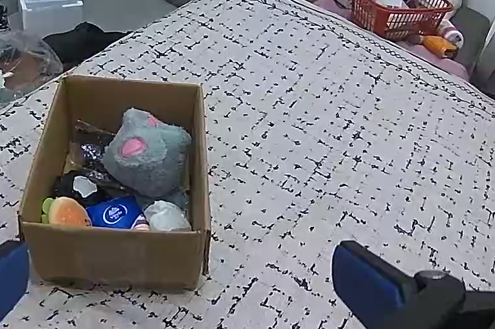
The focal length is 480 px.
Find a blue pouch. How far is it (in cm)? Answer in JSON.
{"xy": [113, 215], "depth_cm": 45.3}
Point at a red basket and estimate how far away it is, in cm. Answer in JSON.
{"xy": [398, 7], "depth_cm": 84.6}
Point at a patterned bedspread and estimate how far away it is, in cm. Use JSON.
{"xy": [317, 152], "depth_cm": 58.3}
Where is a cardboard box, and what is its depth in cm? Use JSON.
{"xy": [116, 256], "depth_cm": 38.1}
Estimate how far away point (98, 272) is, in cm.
39.7
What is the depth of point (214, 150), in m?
0.575
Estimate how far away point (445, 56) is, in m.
0.821
